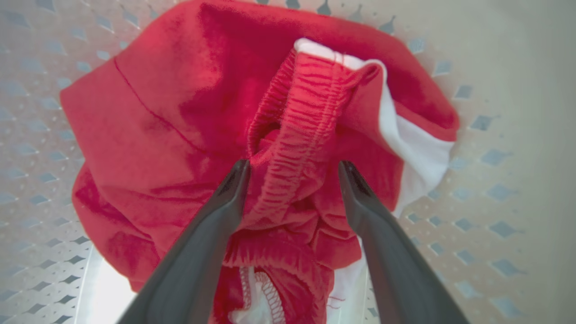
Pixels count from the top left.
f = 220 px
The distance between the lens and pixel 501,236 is 3.2 in.
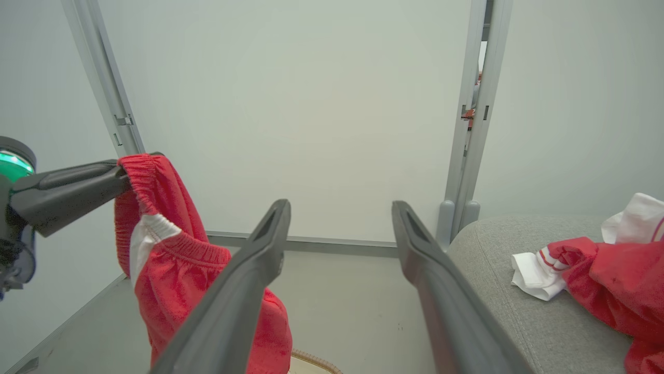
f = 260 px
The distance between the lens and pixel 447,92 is 24.3 in.
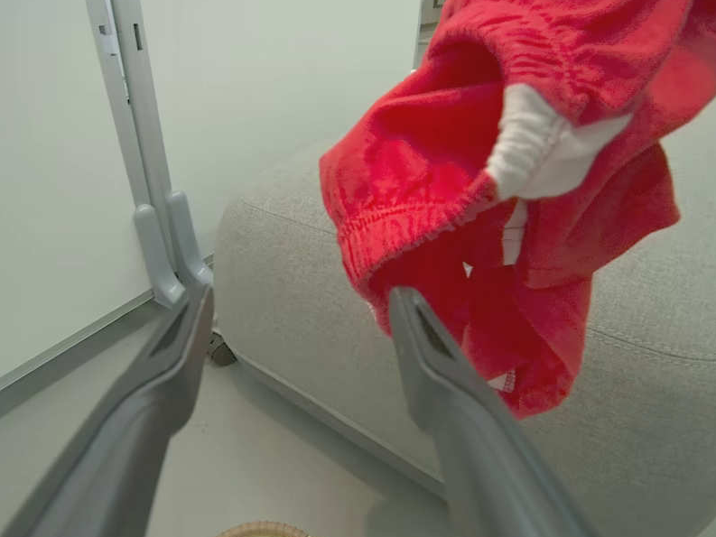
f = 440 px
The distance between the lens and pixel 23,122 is 19.5 in.
